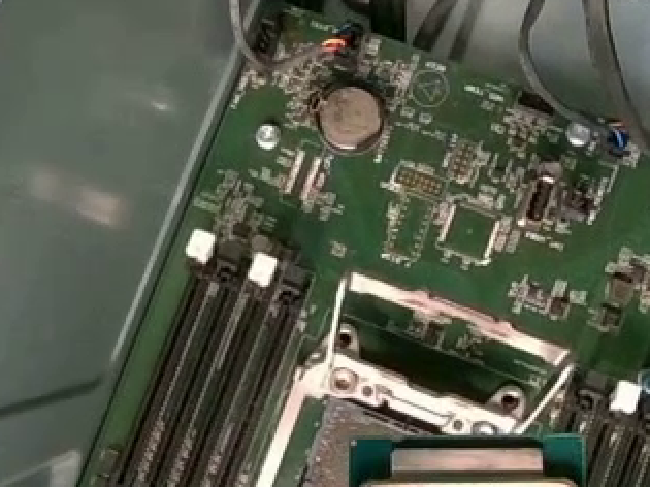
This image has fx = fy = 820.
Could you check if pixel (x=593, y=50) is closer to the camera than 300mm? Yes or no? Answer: yes
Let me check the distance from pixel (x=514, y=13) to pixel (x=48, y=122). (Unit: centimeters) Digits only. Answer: 16.9
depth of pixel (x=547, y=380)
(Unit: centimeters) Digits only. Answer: 25.3
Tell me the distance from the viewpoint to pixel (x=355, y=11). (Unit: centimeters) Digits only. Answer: 28.5
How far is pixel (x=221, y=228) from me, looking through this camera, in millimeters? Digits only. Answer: 270
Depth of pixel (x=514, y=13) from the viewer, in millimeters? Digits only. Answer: 276
